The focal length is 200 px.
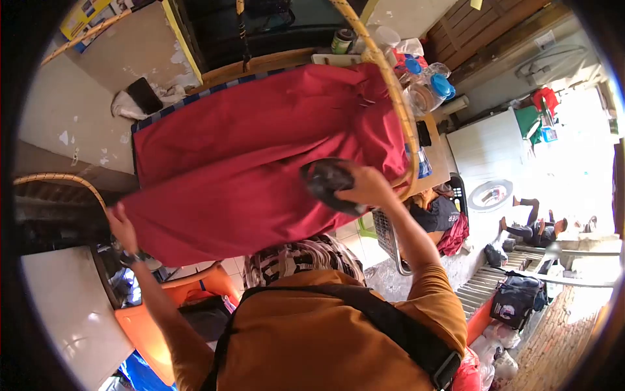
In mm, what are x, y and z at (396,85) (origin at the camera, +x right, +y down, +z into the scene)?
(155, -213, 353)

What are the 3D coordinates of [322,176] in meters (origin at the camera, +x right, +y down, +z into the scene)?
(0.003, -0.025, 0.396)

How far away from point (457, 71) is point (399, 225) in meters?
1.513

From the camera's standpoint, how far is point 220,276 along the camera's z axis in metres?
0.780

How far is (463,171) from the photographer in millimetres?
1490

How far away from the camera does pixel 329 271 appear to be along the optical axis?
1.146 ft

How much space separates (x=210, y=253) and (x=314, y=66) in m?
0.715

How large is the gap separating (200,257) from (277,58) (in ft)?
2.365

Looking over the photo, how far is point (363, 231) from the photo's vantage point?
4.420 feet

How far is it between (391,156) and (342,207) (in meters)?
0.234

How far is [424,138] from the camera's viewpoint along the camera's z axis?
0.698 meters

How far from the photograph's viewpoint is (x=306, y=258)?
403 millimetres

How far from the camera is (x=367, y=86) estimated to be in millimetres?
615

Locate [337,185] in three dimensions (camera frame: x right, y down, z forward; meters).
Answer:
(0.033, -0.007, 0.398)

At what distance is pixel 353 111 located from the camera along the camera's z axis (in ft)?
1.988

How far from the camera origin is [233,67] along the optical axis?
0.584m
